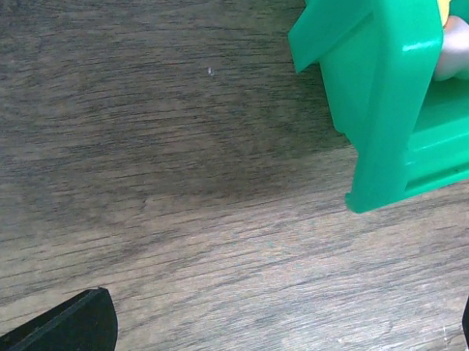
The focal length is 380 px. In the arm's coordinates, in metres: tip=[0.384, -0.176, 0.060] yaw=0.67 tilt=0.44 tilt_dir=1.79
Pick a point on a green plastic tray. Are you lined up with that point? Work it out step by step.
Green plastic tray: at (423, 134)
Going straight down, the gripper lands at: (264, 258)
Error right in the picture ≈ 0.039 m
Error up in the picture ≈ 0.044 m
Picture right, in the arm's axes = (cos(yaw), sin(yaw)) = (cos(0.67), sin(0.67)) = (0.784, 0.621)
Picture up, in the arm's axes = (-sin(yaw), cos(yaw)) = (-0.621, 0.784)
Move = error right × picture right + error up × picture up = 0.039 × (0.784, 0.621) + 0.044 × (-0.621, 0.784) = (0.003, 0.059) m
Target = tip + move = (0.384, -0.176) + (0.003, 0.059) = (0.387, -0.117) m
Distance to move = √(0.003² + 0.059²) = 0.059 m
Lined up (within 0.02 m)? 0.059 ≥ 0.02, so no
